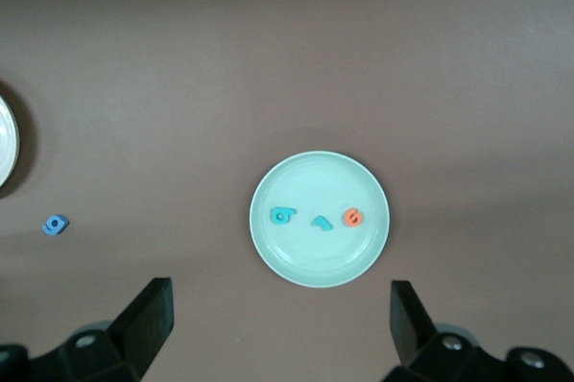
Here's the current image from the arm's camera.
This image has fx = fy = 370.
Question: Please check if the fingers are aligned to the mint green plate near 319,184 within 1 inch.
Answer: No.

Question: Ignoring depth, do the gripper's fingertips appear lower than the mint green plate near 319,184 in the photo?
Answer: Yes.

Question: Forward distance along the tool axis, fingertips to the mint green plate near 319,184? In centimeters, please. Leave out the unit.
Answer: 38.2

